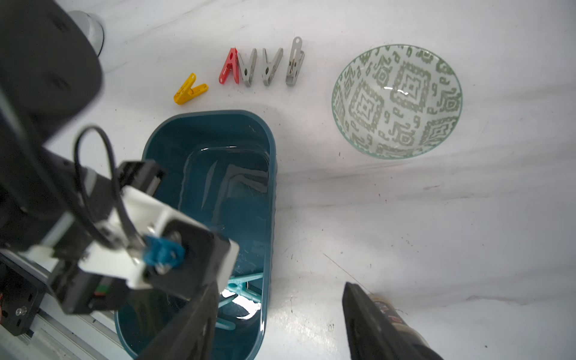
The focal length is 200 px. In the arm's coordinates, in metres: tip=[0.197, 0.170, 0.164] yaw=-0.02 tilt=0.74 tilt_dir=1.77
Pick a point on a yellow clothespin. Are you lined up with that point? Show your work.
Yellow clothespin: pixel (187, 93)
Where the gripper would land, going straight down: (308, 260)
Offset right in the picture ≈ -0.182 m
Offset up in the picture ≈ 0.228 m
Picture right, in the arm's axes = (cos(yaw), sin(yaw)) = (cos(-0.02), sin(-0.02)) = (1.000, -0.020)
Picture up, in the arm's axes = (-sin(yaw), cos(yaw)) = (0.020, 1.000)
Move = offset right * picture right + offset up * picture up = -0.182 * (1.000, -0.020) + 0.228 * (0.020, 1.000) = (-0.177, 0.232) m
New position = tip + move = (0.197, 0.170) + (-0.177, 0.232) = (0.020, 0.402) m
Length of the move = sqrt((-0.177)^2 + 0.232^2) = 0.292 m
Lined up (within 0.02 m)? 0.292 >= 0.02, so no
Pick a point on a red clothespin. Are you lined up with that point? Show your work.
Red clothespin: pixel (231, 65)
Where the gripper would land, going straight down: (308, 260)
Offset right in the picture ≈ -0.111 m
Offset up in the picture ≈ 0.268 m
Picture right, in the arm's axes = (cos(yaw), sin(yaw)) = (cos(-0.02), sin(-0.02)) = (1.000, -0.020)
Picture up, in the arm's axes = (-sin(yaw), cos(yaw)) = (0.020, 1.000)
Move = offset right * picture right + offset up * picture up = -0.111 * (1.000, -0.020) + 0.268 * (0.020, 1.000) = (-0.106, 0.270) m
New position = tip + move = (0.197, 0.170) + (-0.106, 0.270) = (0.091, 0.440) m
Length of the move = sqrt((-0.106)^2 + 0.270^2) = 0.290 m
Lined up (within 0.02 m)? 0.290 >= 0.02, so no
